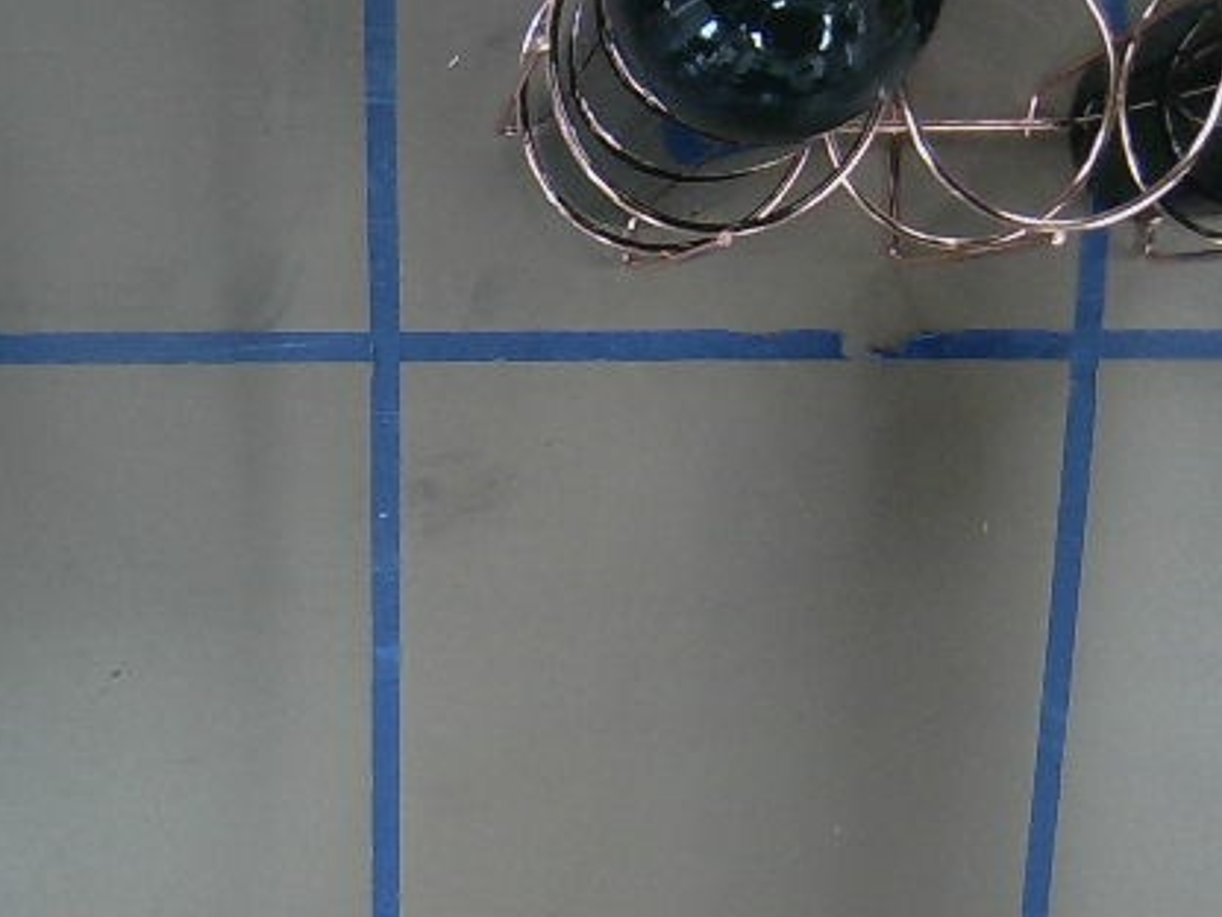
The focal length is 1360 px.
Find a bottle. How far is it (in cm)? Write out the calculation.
Pixel: (765, 33)
Endpoints: (609, 41), (923, 41)
Apparent size = 923 − 609 = 314 px
Actual size ≈ 6.5 cm
Distance = focal length × actual size / apparent size = 1360 × 6.5 / 314 = 28.2 cm
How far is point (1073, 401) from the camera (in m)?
0.46
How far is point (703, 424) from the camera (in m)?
0.46
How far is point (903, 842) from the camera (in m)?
0.49
